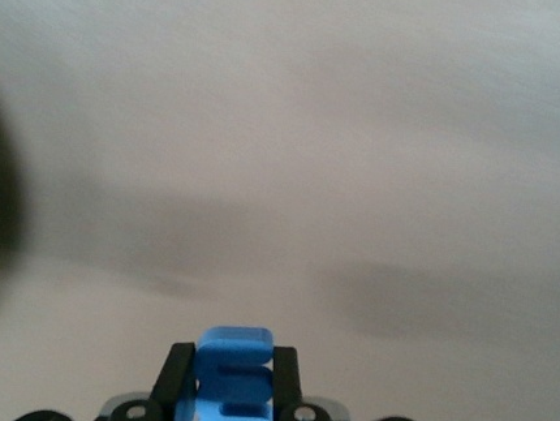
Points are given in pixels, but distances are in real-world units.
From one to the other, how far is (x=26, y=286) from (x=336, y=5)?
19.8 cm

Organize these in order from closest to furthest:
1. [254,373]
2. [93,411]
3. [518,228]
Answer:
[254,373] → [518,228] → [93,411]

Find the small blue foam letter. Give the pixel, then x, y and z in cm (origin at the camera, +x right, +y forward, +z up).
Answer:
[236,382], at (-1.3, 14.7, -5.0)

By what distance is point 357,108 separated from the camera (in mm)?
211

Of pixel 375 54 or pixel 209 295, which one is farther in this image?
pixel 209 295

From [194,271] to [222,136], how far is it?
2.65 inches

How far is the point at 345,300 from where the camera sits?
24.1 centimetres

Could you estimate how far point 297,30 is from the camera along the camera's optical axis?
20.2cm

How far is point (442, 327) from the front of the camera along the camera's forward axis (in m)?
0.243

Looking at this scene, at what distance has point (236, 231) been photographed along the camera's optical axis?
23.3cm

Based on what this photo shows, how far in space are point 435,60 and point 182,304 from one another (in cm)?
15.9

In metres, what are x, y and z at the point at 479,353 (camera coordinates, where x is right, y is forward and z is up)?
(0.096, 0.246, -0.069)

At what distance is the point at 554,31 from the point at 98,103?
0.618 feet

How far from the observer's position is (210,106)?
0.214m

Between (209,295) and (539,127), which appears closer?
(539,127)

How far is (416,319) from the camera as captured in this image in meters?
0.242

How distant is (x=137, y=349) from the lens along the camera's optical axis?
0.848 ft

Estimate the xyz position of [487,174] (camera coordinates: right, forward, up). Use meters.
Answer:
(0.088, 0.217, 0.016)
